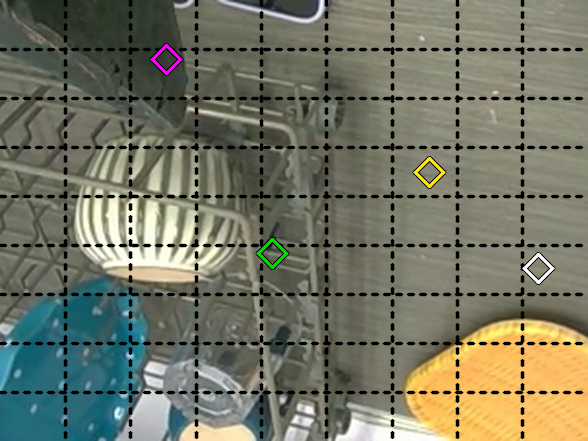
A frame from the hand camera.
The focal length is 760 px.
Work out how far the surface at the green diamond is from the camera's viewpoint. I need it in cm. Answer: About 59.6 centimetres.
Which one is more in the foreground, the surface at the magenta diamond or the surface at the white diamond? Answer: The surface at the magenta diamond.
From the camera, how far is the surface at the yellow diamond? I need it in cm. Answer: About 51.0 centimetres.
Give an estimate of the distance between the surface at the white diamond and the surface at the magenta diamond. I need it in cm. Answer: About 44.6 centimetres.
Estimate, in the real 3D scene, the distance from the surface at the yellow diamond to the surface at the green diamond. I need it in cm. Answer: About 14.9 centimetres.
